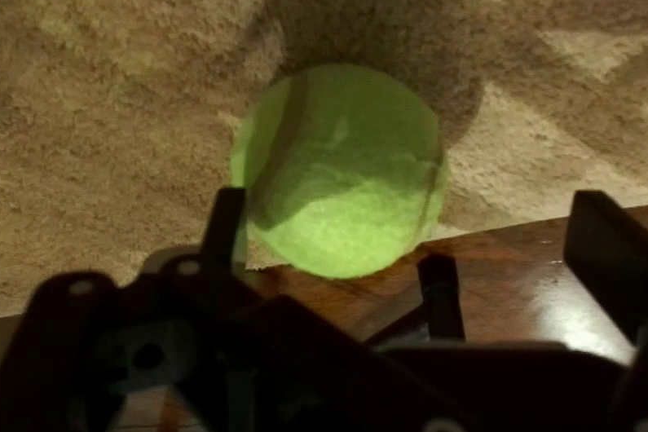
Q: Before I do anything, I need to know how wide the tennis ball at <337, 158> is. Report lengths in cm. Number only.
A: 6.0
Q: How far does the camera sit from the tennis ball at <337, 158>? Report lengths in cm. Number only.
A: 15.0
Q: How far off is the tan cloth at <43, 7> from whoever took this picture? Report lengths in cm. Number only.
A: 18.1
